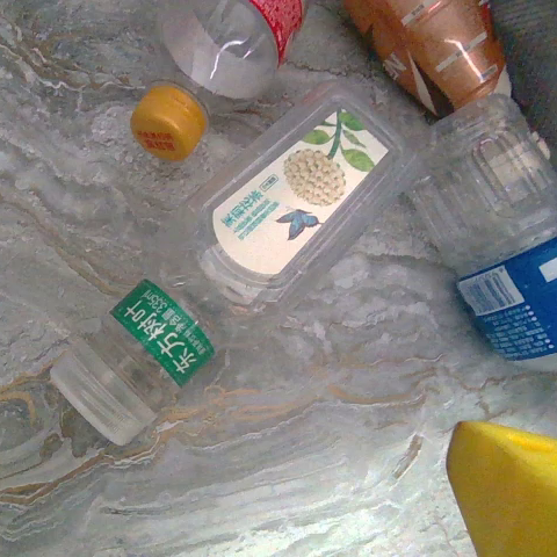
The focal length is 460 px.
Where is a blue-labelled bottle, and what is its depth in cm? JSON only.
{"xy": [520, 290], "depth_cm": 20.6}
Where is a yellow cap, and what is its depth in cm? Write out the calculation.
Pixel: (168, 120)
Opposite edges: (143, 96), (194, 147)
Apparent span = √((194 - 143)² + (147 - 96)²) = 72 px
Physical span ≈ 2.9 cm
Distance = focal length × physical span / apparent span = 460 × 2.9 / 72 = 18.5 cm
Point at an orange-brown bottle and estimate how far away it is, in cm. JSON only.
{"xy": [427, 41], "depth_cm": 24.8}
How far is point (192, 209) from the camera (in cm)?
16.0
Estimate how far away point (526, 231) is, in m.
0.21
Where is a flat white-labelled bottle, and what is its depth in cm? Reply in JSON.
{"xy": [301, 197], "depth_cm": 16.6}
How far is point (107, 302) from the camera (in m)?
0.20
